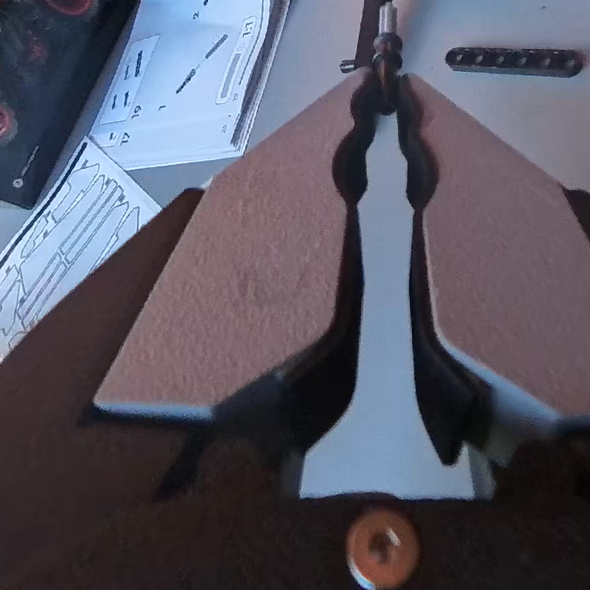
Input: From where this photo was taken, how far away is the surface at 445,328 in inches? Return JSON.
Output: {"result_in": 2.9}
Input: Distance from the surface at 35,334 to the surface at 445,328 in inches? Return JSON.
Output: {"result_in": 1.9}
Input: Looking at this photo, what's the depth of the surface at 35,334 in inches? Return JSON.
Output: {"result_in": 3.2}
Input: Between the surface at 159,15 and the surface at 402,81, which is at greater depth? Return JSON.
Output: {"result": "surface at 159,15"}
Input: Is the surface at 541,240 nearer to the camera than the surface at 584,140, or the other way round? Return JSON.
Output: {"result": "surface at 541,240"}
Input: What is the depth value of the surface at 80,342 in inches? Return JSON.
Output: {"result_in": 3.2}
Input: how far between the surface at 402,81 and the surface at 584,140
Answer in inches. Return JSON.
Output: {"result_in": 2.6}
